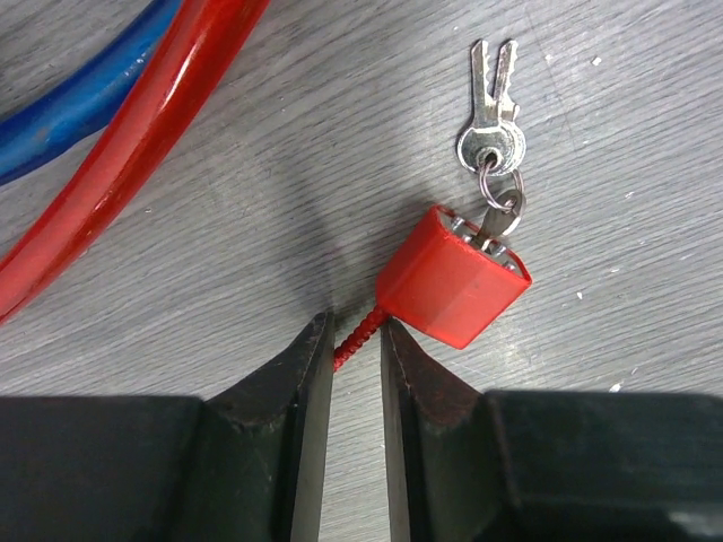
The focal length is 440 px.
direct distance the spot at [541, 315]–the red padlock @ [452, 277]: 2 inches.
deeper object, the red padlock @ [452, 277] vs the spot at [638, 254]: The spot at [638, 254].
distance from camera to the spot at [671, 244]: 5 inches.
the spot at [412, 110] → the spot at [19, 258] length: 4 inches.
depth order the spot at [19, 258] vs the spot at [541, 315] - farther: The spot at [541, 315].
the spot at [412, 110] range from camera: 4 inches.
